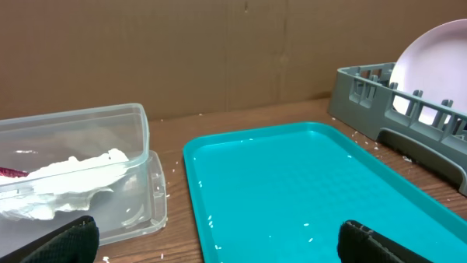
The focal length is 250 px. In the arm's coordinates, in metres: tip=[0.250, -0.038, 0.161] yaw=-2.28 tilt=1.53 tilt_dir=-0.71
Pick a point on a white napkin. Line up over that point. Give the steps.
White napkin: pixel (55, 183)
Where the gripper would land: below the image
Offset right in the image ≈ -0.178 m
Offset up in the image ≈ 0.145 m
Image right, in the arm's axes = (cos(yaw), sin(yaw)) = (cos(-2.28), sin(-2.28)) = (-0.651, -0.759)
Image up, in the arm's axes = (-sin(yaw), cos(yaw)) = (0.759, -0.651)
Move = offset right × image right + offset up × image up = -0.178 × (-0.651, -0.759) + 0.145 × (0.759, -0.651) = (0.226, 0.041) m
New position = tip + move = (0.250, -0.038) + (0.226, 0.041) = (0.476, 0.003) m
Length of the move = √(0.226² + 0.041²) = 0.230 m
Lined up before moving (within 0.02 m)? 0.230 ≥ 0.02, so no
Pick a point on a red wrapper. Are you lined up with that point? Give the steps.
Red wrapper: pixel (5, 171)
Where the gripper would land: below the image
Offset right in the image ≈ -0.310 m
Offset up in the image ≈ 0.225 m
Image right, in the arm's axes = (cos(yaw), sin(yaw)) = (cos(-2.28), sin(-2.28)) = (-0.651, -0.759)
Image up, in the arm's axes = (-sin(yaw), cos(yaw)) = (0.759, -0.651)
Move = offset right × image right + offset up × image up = -0.310 × (-0.651, -0.759) + 0.225 × (0.759, -0.651) = (0.373, 0.089) m
New position = tip + move = (0.250, -0.038) + (0.373, 0.089) = (0.623, 0.051) m
Length of the move = √(0.373² + 0.089²) = 0.383 m
Lined up (within 0.02 m)? 0.383 ≥ 0.02, so no
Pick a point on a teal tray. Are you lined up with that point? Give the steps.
Teal tray: pixel (304, 194)
Where the gripper would land: below the image
Offset right in the image ≈ 0.118 m
Offset up in the image ≈ 0.213 m
Image right, in the arm's axes = (cos(yaw), sin(yaw)) = (cos(-2.28), sin(-2.28)) = (-0.651, -0.759)
Image up, in the arm's axes = (-sin(yaw), cos(yaw)) = (0.759, -0.651)
Move = offset right × image right + offset up × image up = 0.118 × (-0.651, -0.759) + 0.213 × (0.759, -0.651) = (0.085, -0.228) m
New position = tip + move = (0.250, -0.038) + (0.085, -0.228) = (0.335, -0.266) m
Length of the move = √(0.085² + (-0.228)²) = 0.243 m
Lined up (within 0.02 m)? 0.243 ≥ 0.02, so no
